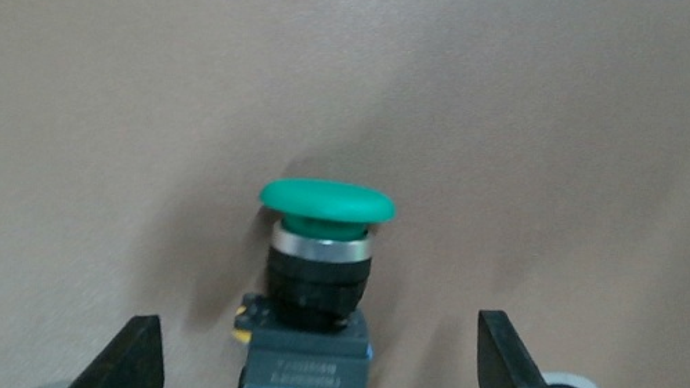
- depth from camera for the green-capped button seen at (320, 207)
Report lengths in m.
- 0.142 m
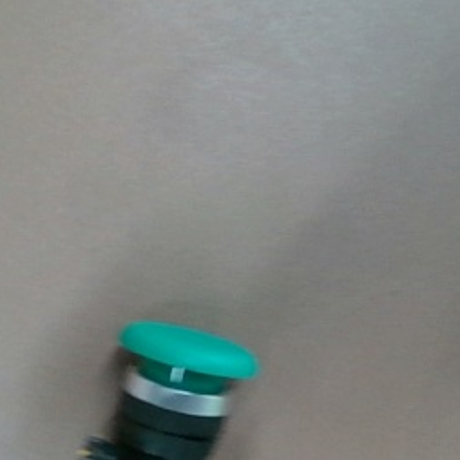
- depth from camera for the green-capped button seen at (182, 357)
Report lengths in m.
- 0.179 m
